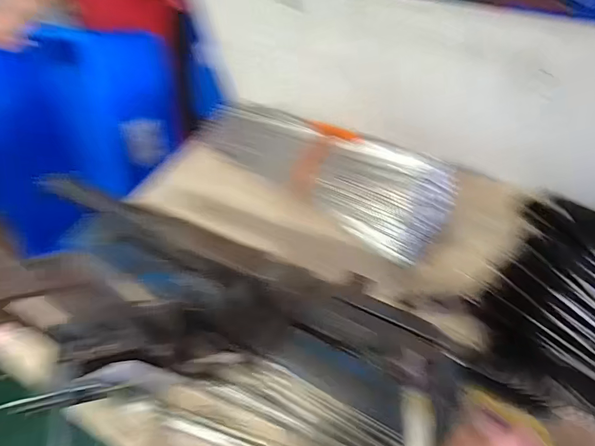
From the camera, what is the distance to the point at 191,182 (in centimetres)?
77.1

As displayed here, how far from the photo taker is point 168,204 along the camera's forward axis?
756 millimetres

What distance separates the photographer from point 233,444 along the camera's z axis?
46.2cm

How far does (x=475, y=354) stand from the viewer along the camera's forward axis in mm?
464

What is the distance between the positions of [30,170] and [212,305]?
2.781ft

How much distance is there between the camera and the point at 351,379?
0.442 metres

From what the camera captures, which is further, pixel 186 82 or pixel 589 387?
pixel 186 82

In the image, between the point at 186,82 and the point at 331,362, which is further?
the point at 186,82

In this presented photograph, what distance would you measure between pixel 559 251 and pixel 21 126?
124.3 centimetres

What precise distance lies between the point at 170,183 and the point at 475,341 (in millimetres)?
606

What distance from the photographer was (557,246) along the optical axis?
19.72 inches

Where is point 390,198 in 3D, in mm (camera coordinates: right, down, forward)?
(132, -35, 527)

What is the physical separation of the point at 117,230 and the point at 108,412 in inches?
11.05

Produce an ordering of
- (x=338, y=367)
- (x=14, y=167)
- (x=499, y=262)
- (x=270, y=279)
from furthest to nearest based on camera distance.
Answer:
(x=14, y=167), (x=499, y=262), (x=338, y=367), (x=270, y=279)

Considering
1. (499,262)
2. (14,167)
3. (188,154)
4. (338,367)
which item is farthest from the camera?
(14,167)

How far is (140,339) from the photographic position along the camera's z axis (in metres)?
0.377

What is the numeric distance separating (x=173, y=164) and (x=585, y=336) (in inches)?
29.04

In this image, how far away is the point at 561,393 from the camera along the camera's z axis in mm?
419

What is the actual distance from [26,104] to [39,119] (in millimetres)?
44

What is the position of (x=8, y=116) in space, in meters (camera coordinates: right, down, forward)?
(-0.728, -0.272, 1.050)

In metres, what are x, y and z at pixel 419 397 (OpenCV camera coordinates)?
(0.101, 0.144, 0.308)

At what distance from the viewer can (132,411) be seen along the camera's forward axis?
48.4 cm

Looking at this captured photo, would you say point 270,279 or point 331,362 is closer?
point 270,279
